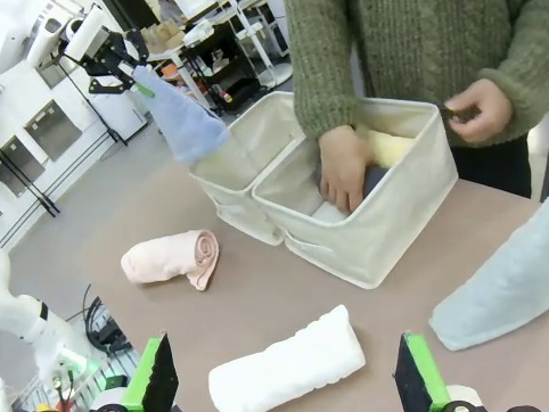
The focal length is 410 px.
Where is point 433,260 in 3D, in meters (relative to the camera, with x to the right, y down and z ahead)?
(0.241, 0.080, 0.593)

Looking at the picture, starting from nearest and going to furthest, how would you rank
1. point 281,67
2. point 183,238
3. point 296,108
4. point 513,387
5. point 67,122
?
point 513,387, point 296,108, point 183,238, point 281,67, point 67,122

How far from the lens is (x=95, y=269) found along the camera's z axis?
101.8 centimetres

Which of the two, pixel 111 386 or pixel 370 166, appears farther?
pixel 111 386

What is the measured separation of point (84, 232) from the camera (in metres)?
3.192

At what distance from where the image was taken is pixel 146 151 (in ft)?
12.296

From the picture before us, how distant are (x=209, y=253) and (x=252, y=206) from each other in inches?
6.14

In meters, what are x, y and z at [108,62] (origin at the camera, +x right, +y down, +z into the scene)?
(-0.250, -0.221, 0.569)

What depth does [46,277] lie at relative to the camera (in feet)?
9.939

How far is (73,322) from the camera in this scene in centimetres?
111.0

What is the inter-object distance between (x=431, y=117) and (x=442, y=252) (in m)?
0.206

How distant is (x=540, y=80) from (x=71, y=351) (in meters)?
1.156

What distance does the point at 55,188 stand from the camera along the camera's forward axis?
3.994 metres

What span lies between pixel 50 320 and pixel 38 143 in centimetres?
354.4

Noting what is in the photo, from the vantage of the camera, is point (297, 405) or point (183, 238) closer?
point (297, 405)

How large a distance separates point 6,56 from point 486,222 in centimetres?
79.7

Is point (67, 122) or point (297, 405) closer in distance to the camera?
point (297, 405)

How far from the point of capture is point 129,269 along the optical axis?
828 mm

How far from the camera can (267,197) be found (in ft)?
2.292

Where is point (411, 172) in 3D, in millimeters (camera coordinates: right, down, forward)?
(199, -50, 577)

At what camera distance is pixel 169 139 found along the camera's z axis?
68.2cm

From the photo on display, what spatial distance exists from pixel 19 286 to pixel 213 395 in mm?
3492

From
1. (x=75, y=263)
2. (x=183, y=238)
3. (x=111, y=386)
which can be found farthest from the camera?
(x=75, y=263)
